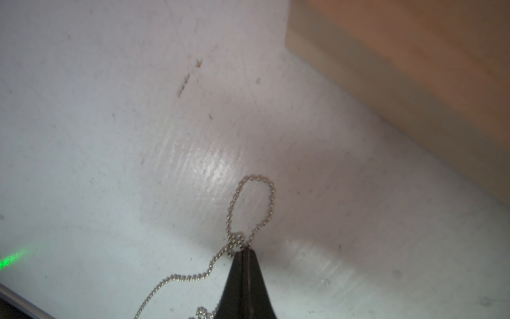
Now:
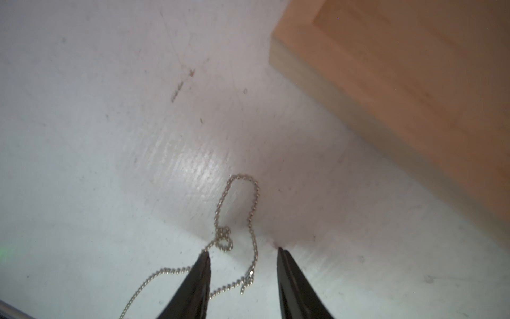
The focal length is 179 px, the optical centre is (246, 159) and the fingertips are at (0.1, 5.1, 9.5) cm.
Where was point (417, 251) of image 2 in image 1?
[470, 267]
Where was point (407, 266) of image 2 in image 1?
[455, 284]
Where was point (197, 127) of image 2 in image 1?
[206, 124]
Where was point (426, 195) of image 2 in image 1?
[485, 200]
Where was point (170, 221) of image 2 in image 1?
[180, 226]
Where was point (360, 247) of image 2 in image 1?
[395, 259]
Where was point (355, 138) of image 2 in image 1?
[390, 131]
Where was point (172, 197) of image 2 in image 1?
[181, 199]
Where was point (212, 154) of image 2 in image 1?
[223, 153]
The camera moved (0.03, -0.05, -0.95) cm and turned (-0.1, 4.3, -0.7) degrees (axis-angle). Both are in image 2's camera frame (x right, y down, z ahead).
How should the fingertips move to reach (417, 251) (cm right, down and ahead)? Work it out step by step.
Same point in image 1: (470, 267)
Lens distortion: small
With the camera's turn undone = (470, 267) rotated by (0.1, -4.3, 0.7) degrees = (437, 260)
Disparity in x = 437 - 417 = 20 px
Pixels from centre = 437 - 246 = 191 px
Depth = (focal length * move right - pixels from centre * move ahead) / disparity = (179 * 0.03 - 191 * (-0.95)) / 20 = (5.37 - (-181.45)) / 20 = 186.82 / 20 = 9.3 cm
Right of the camera ≈ 8.9 cm
Down from the camera ≈ 4.5 cm
From the fingertips = (right, down, depth) - fingertips = (8.9, 4.5, 9.3) - (0.1, 5.1, 9.5) = (8.8, -0.6, -0.2) cm
Between the fingers? no
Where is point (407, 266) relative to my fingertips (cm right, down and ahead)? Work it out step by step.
Same point in image 1: (455, 284)
Lens distortion: small
With the camera's turn undone = (455, 284) rotated by (0.1, -4.3, 0.7) degrees = (424, 276)
Disparity in x = 424 - 407 = 17 px
Pixels from centre = 424 - 246 = 178 px
Depth = (focal length * move right - pixels from centre * move ahead) / disparity = (179 * 0.03 - 178 * (-0.95)) / 17 = (5.37 - (-169.1)) / 17 = 174.47 / 17 = 10.3 cm
Right of the camera ≈ 9.3 cm
Down from the camera ≈ 5.8 cm
From the fingertips = (right, down, depth) - fingertips = (9.3, 5.8, 10.3) - (0.1, 5.1, 9.5) = (9.2, 0.7, 0.8) cm
Between the fingers? no
